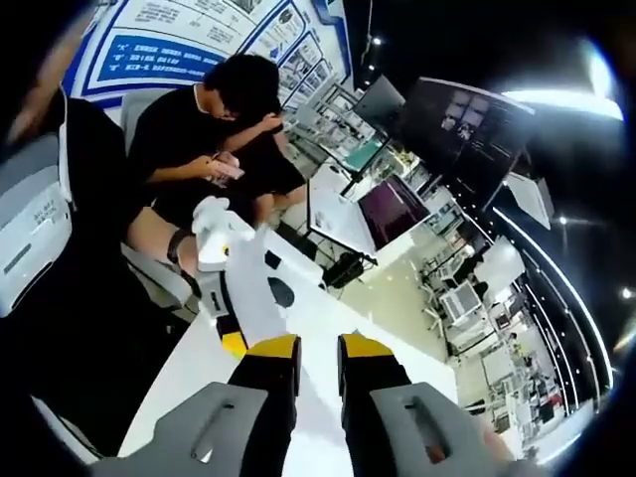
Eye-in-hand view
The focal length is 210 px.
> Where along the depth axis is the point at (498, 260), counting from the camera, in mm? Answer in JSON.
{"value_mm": 4149}
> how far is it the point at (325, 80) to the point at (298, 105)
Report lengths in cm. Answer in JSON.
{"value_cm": 79.6}
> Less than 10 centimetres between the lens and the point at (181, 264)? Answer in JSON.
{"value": false}
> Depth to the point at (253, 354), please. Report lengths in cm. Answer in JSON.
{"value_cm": 8.4}
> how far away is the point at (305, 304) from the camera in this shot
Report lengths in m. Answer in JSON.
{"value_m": 0.555}
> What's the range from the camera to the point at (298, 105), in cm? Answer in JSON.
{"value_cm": 323.0}
